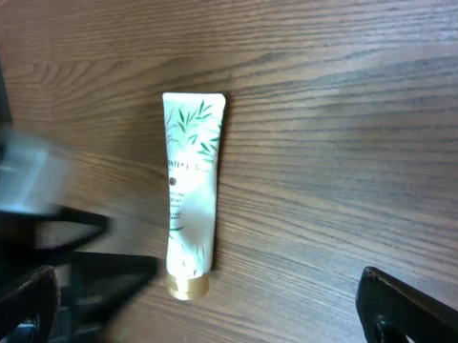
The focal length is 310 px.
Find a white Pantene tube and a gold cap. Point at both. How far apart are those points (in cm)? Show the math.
White Pantene tube: at (193, 110), depth ≈ 28.5 cm
Gold cap: at (186, 289), depth ≈ 31.6 cm
Gap in the image plane ≈ 17.8 cm
Depth gap = 31.6 - 28.5 = 3.1 cm
Total distance = √(gap in the image plane² + depth gap²) = √(17.8² + 3.1²) = 18.1 cm
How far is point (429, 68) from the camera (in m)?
0.208
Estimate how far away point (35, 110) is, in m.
0.477
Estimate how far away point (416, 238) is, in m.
0.239
